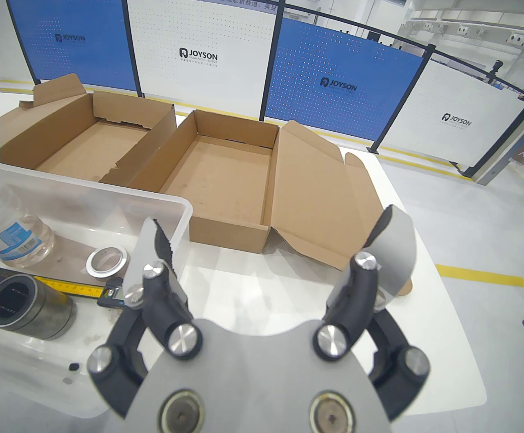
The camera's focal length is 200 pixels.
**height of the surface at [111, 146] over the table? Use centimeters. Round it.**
0 centimeters

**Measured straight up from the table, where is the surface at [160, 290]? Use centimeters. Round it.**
20 centimeters

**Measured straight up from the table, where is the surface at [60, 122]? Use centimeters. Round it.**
4 centimeters

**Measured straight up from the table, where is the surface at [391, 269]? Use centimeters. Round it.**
21 centimeters

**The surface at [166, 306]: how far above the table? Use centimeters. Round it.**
20 centimeters

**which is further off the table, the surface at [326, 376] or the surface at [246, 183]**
the surface at [326, 376]

